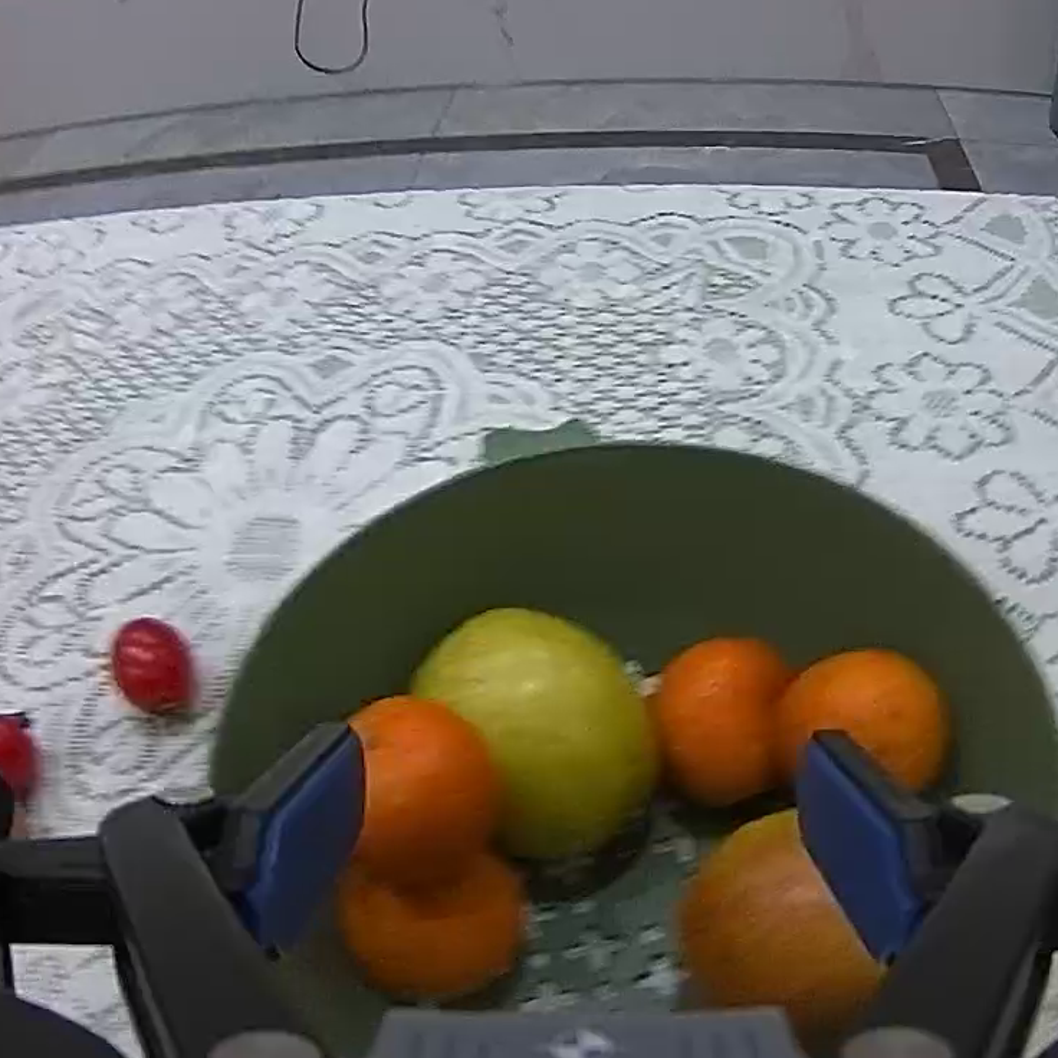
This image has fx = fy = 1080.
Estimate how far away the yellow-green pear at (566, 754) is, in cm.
28.7
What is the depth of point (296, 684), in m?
0.270
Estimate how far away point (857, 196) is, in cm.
56.0
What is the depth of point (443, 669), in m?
0.283
